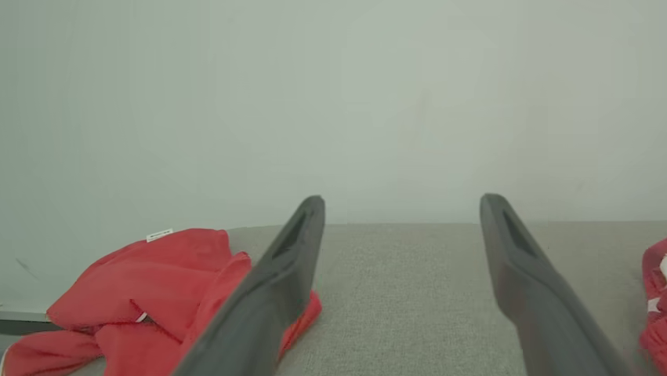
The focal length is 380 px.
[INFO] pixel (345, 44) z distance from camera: 56.6 cm.
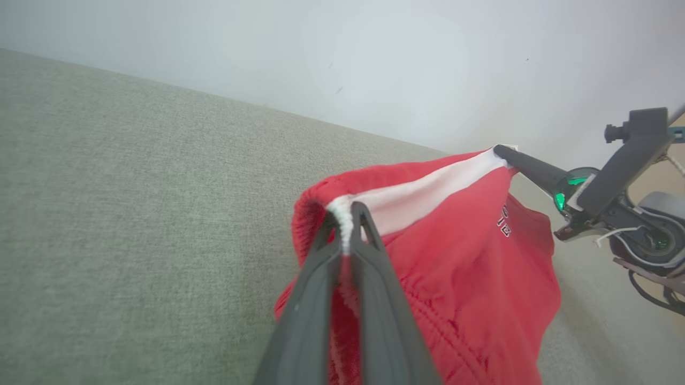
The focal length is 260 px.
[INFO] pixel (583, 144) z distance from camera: 80.9 cm.
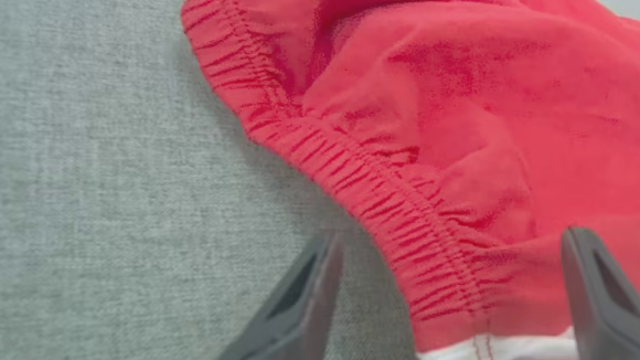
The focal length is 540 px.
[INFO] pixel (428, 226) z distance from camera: 12.3 cm.
